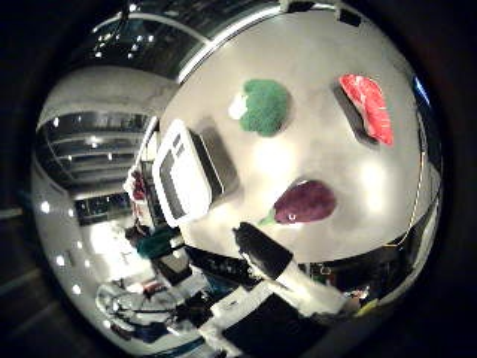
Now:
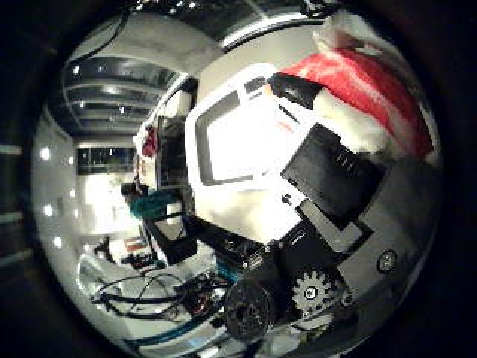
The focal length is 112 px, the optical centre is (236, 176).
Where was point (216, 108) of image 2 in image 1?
[168, 157]
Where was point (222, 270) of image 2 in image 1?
[215, 287]
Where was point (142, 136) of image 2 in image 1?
[131, 182]
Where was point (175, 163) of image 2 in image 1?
hidden
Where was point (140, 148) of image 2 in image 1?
[132, 193]
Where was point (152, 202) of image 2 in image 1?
[156, 240]
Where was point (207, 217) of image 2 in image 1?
[192, 243]
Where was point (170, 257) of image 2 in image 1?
[173, 282]
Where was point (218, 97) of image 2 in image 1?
[164, 151]
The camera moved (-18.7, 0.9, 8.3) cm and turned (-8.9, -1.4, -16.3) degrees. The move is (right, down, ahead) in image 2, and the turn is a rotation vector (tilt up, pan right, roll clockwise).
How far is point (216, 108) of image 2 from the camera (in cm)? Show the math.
Match in image 1: (168, 157)
Lens distortion: too large to triangulate
Estimated depth ≈ 37.2 cm
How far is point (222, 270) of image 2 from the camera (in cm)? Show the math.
Match in image 1: (215, 287)
Lens distortion: too large to triangulate
Estimated depth ≈ 43.2 cm
